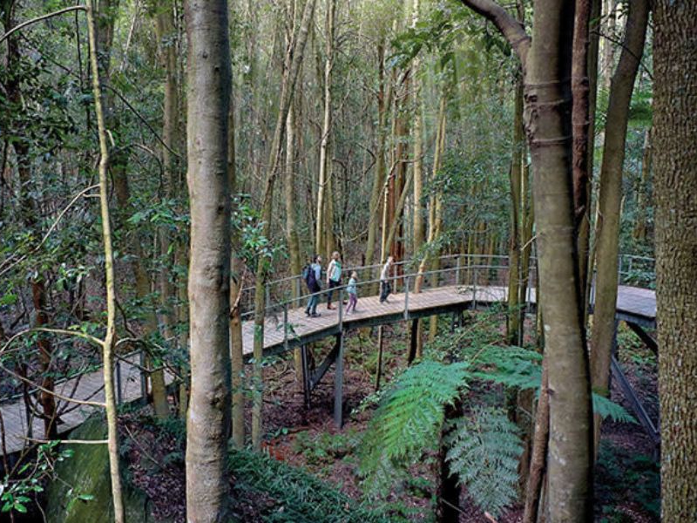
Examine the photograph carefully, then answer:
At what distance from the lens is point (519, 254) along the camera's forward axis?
6616 mm

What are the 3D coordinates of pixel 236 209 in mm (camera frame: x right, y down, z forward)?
(-860, -396, 3374)

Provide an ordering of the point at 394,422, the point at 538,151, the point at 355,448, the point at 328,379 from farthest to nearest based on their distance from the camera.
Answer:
the point at 328,379 → the point at 355,448 → the point at 394,422 → the point at 538,151

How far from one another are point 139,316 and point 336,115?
1260cm

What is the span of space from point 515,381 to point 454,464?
21.2 inches

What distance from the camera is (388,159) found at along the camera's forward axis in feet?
47.5

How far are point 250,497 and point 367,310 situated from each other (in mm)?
8031

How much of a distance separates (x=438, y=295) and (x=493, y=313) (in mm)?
7133

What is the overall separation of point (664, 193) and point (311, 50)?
1272cm

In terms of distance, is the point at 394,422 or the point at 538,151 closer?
the point at 538,151

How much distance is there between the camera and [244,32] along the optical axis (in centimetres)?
1004

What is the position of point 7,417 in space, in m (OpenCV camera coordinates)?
(-4.56, 2.08, 5.73)

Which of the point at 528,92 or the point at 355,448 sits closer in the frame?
the point at 528,92

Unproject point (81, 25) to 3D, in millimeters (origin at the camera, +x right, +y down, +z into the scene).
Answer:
(-3375, -2975, 5470)

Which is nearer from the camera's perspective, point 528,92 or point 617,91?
point 528,92

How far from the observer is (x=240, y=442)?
6.18 metres

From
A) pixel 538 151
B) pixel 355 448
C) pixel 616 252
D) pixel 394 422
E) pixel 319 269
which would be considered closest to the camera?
pixel 538 151

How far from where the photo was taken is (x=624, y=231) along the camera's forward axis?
514 inches

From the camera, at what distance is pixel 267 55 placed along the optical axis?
49.7 ft

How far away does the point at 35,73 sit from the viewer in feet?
9.92

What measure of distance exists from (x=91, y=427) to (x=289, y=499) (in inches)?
77.5

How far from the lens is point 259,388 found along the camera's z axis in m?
4.97

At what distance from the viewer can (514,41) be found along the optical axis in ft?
4.69
